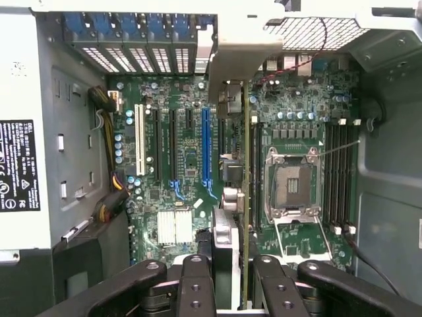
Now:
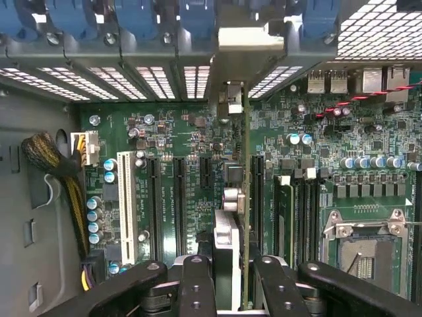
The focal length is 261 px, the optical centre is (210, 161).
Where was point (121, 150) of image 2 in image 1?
[137, 103]
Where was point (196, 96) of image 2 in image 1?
[184, 71]
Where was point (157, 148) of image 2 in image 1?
[159, 104]
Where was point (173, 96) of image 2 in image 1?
[170, 71]
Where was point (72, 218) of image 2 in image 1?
[106, 146]
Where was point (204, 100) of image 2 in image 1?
[188, 73]
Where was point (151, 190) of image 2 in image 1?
[155, 130]
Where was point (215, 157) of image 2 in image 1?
[195, 110]
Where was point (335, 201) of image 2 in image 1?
[273, 141]
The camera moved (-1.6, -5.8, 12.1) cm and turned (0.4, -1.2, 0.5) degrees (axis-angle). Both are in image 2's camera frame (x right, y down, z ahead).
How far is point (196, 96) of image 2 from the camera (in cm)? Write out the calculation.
Same point in image 1: (184, 71)
Lens distortion: small
With the camera's turn undone = (184, 71) rotated by (-0.4, 1.2, -0.5) degrees = (189, 73)
Parallax in y = 73 - 96 = -23 px
Pixels from centre = 73 - 161 = -88 px
Depth = (focal length * move down - pixels from centre * move ahead) / parallax = (261 * (-5.8) - (-88) * 12.1) / (-23) = (-1513.8 - (-1064.8)) / (-23) = -449 / (-23) = 19.5 cm
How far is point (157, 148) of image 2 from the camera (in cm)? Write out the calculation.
Same point in image 1: (159, 104)
Lens distortion: small
With the camera's turn undone = (159, 104) rotated by (-0.4, 1.2, -0.5) degrees = (164, 107)
Parallax in y = 107 - 148 = -41 px
Pixels from centre = 107 - 161 = -54 px
Depth = (focal length * move down - pixels from centre * move ahead) / parallax = (261 * (-5.8) - (-54) * 12.1) / (-41) = (-1513.8 - (-653.4)) / (-41) = -860.4 / (-41) = 21.0 cm
